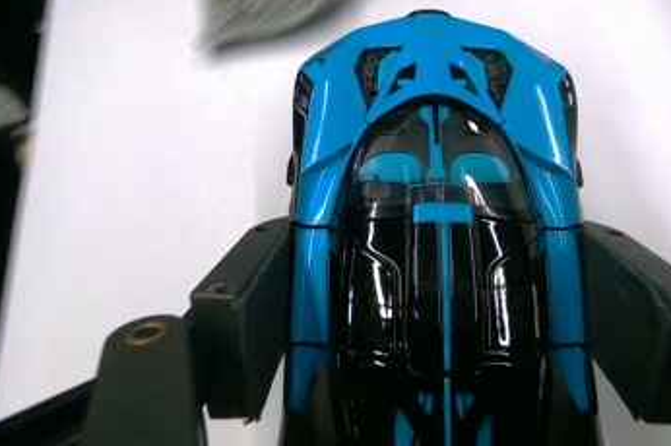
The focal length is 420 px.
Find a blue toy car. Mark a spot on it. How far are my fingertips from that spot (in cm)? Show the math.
Where the fingertips would meet: pixel (422, 237), depth ≈ 11.2 cm
Blue toy car: pixel (433, 171), depth ≈ 8.2 cm
Forward = object depth - fingertip depth = 8.2 - 11.2 = -3.0 cm
Right of the fingertips ≈ 0.0 cm
Down from the fingertips ≈ -1.5 cm
Straight-line distance = √(forward² + right² + down²) = √((-3.0)² + 0.0² + (-1.5)²) = 3.4 cm
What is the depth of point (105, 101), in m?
0.15
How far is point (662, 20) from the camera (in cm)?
15.2
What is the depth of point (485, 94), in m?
0.09
